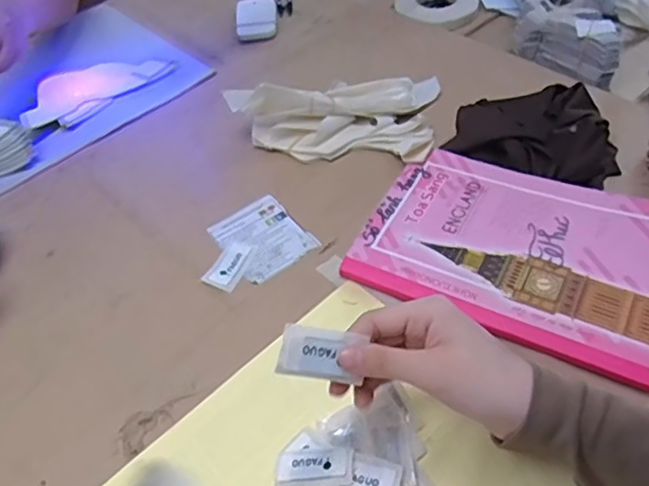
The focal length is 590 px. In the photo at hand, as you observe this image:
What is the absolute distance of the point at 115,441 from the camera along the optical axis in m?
0.43

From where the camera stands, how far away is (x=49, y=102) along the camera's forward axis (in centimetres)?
69.0

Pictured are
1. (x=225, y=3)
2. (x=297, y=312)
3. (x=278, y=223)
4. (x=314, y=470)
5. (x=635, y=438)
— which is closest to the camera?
(x=635, y=438)

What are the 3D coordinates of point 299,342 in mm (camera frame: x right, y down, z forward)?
(-14, 57, 339)

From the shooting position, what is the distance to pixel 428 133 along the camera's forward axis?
1.949 feet

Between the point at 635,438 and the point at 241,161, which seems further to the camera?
the point at 241,161

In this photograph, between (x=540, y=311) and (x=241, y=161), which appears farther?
(x=241, y=161)

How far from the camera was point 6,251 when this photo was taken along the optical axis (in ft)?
1.83

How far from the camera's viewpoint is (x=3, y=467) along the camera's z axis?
0.43 meters

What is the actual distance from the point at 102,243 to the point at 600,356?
437 mm

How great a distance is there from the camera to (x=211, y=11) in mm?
833

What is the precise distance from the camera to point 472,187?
54.0cm

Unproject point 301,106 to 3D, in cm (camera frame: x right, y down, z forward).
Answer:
(-2.4, -14.1, 60.8)

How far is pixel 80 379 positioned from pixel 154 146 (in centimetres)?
28.5

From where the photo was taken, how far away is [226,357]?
0.47m

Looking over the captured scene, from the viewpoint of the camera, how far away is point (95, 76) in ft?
2.38

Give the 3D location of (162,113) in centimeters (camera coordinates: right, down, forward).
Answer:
(-19.2, -15.4, 69.8)

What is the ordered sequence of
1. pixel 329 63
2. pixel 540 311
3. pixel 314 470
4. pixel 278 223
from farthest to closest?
pixel 329 63 > pixel 278 223 > pixel 540 311 > pixel 314 470

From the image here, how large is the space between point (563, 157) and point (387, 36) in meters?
0.33

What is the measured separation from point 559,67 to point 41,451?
0.66 metres

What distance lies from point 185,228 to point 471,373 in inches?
13.01

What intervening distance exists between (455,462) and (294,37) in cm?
57.2

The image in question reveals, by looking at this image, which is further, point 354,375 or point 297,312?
point 297,312
